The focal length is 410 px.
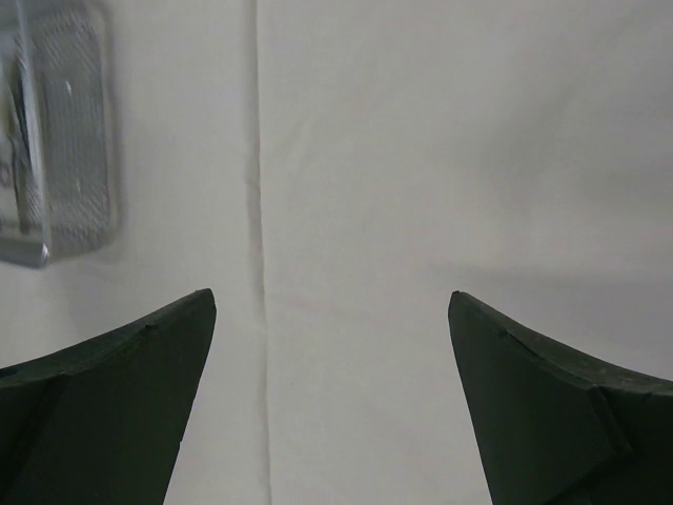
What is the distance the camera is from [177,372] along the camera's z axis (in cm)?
11.8

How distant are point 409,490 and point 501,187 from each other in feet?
0.72

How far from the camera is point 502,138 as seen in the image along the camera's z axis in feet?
0.77

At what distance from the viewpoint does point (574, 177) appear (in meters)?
0.22

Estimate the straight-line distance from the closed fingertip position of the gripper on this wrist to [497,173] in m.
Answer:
0.14

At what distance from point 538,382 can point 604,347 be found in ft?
0.58

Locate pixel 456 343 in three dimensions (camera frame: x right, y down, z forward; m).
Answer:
(0.038, 0.032, 0.142)

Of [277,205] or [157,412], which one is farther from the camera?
[277,205]

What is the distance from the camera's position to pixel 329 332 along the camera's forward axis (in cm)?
30.8

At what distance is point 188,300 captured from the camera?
0.13 metres

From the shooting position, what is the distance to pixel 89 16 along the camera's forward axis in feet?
1.29

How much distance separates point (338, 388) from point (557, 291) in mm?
169

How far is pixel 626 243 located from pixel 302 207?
202 millimetres

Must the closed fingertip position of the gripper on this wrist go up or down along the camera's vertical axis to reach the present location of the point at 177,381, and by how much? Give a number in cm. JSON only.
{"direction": "down", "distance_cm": 1.9}

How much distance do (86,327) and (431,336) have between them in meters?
0.40

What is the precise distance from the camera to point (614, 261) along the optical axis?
0.22 m

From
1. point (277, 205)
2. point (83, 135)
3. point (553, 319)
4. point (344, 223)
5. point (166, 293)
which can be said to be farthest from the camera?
point (83, 135)

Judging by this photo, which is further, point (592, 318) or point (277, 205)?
point (277, 205)

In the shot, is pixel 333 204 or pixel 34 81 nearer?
pixel 333 204

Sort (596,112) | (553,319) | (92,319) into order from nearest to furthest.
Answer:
1. (596,112)
2. (553,319)
3. (92,319)

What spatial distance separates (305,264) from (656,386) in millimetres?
257

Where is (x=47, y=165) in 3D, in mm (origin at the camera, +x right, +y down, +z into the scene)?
(-336, -96, 462)

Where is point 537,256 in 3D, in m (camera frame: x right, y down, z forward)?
(0.109, 0.003, 0.233)

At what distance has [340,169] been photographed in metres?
0.29

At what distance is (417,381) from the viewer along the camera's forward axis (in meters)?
0.28

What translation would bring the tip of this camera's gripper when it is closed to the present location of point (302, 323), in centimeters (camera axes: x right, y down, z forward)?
(-2.8, 3.8, 17.0)

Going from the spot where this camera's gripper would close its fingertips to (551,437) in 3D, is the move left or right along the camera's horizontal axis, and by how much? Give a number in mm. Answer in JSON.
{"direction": "right", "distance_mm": 44}
